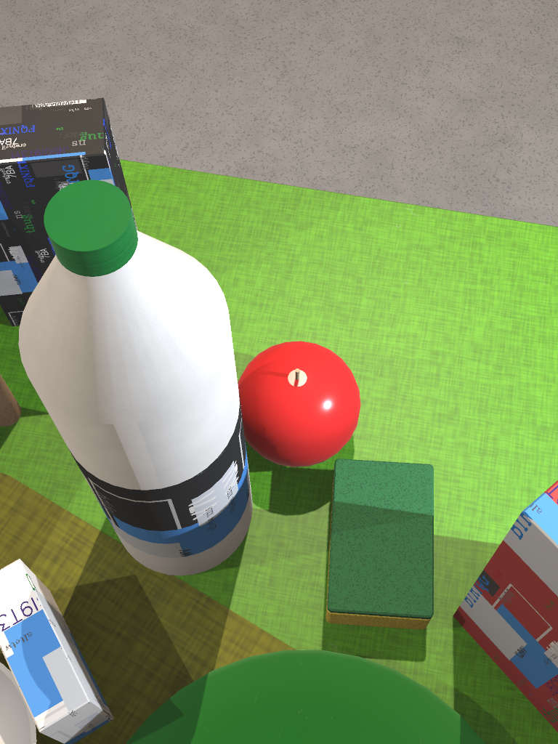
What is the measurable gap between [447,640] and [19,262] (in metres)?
0.349

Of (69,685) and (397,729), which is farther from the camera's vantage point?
(397,729)

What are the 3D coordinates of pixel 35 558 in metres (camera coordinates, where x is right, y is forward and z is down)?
(-0.151, 0.593, 0.116)

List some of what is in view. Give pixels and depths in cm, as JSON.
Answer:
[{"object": "sponge", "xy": [381, 545], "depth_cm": 55.7}, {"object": "bottle", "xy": [140, 381], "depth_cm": 36.9}]

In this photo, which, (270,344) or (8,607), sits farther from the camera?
(270,344)

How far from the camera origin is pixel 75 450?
1.413ft

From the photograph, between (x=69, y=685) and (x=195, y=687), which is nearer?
(x=69, y=685)

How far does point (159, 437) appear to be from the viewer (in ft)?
1.303

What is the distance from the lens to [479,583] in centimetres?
49.6

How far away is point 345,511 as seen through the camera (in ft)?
1.860

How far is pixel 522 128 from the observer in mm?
1878

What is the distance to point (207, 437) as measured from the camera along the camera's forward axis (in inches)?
16.78

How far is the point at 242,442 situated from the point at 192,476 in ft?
0.170

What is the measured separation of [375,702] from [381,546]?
87mm

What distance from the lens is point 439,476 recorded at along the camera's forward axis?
613 mm

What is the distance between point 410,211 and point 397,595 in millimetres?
297

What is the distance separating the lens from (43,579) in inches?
23.10

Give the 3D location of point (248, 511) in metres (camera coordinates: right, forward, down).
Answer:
(-0.019, 0.579, 0.085)
